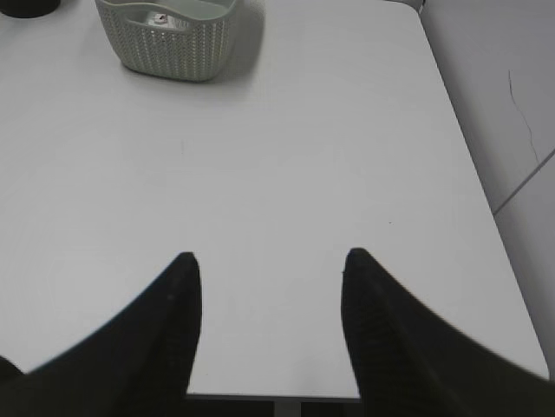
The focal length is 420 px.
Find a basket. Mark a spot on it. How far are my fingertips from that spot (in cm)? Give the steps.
Where the fingertips would meet: pixel (275, 282), depth ≈ 12.1 cm
Basket: pixel (179, 39), depth ≈ 44.3 cm
Ahead = object depth - fingertip depth = 44.3 - 12.1 = 32.2 cm
Right of the fingertips ≈ -10.2 cm
Down from the fingertips ≈ -18.4 cm
Straight-line distance = √(ahead² + right² + down²) = √(32.2² + (-10.2)² + (-18.4)²) = 38.5 cm
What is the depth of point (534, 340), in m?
0.359
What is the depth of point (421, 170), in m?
0.460
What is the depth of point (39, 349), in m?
0.307
